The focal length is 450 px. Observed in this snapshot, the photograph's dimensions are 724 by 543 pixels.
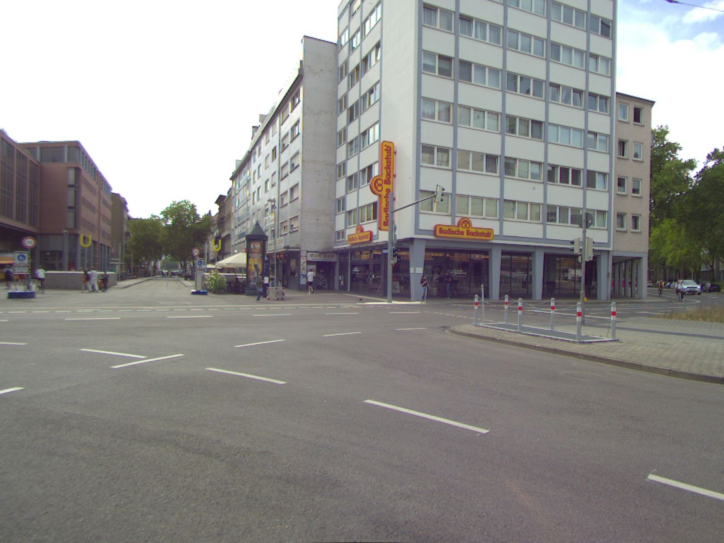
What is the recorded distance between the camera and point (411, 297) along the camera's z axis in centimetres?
2813

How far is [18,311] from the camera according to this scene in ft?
52.4

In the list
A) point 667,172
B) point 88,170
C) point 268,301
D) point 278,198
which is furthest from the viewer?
point 88,170

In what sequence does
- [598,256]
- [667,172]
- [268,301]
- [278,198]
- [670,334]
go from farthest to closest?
1. [667,172]
2. [278,198]
3. [598,256]
4. [268,301]
5. [670,334]

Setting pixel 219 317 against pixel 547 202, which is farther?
pixel 547 202

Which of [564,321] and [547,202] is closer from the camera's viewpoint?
[564,321]

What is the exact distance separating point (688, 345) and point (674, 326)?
5.75 metres

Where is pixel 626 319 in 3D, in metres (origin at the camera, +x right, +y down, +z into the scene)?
(10.47, 1.82, 17.55)

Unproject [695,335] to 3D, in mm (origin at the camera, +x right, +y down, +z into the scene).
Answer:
(9865, 1814, 13127)

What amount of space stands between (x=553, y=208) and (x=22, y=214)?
6778 centimetres

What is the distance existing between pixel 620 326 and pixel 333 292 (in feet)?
71.6

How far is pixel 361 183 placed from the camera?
113 ft

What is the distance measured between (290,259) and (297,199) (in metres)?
5.65

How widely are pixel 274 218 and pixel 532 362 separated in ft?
139

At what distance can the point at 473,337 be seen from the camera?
483 inches

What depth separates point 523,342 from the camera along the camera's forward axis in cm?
1112

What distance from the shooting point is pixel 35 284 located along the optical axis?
3160cm

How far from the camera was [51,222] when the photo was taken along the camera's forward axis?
67799 millimetres

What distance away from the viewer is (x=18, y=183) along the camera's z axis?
6638 centimetres

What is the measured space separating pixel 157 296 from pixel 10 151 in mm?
47216

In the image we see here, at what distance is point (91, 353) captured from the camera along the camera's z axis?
778 centimetres

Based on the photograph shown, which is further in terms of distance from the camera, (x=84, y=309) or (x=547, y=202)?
(x=547, y=202)

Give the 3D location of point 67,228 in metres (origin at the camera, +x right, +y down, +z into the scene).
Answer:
(-44.51, -6.21, 67.51)
